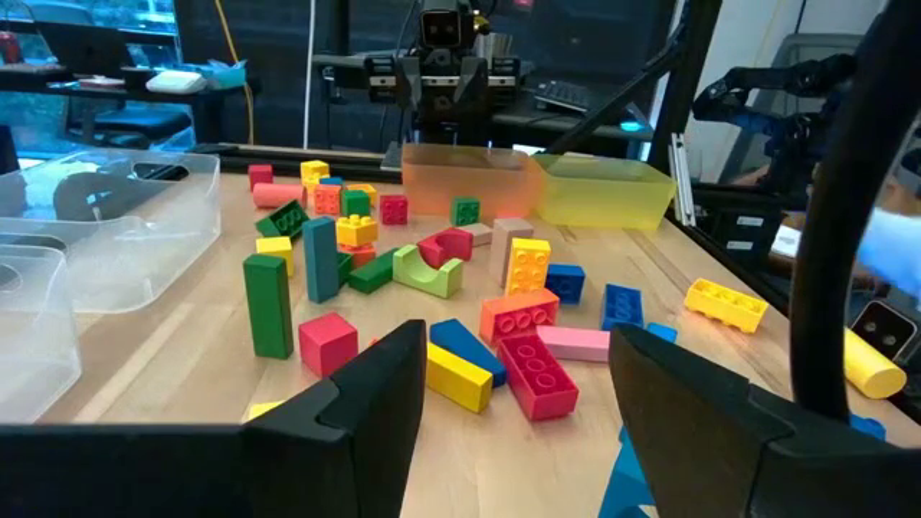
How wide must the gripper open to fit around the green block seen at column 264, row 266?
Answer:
27 mm, roughly.
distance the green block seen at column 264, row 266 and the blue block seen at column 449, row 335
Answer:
I'd say 142 mm.
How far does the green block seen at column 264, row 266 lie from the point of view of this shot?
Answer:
It's about 307 mm away.
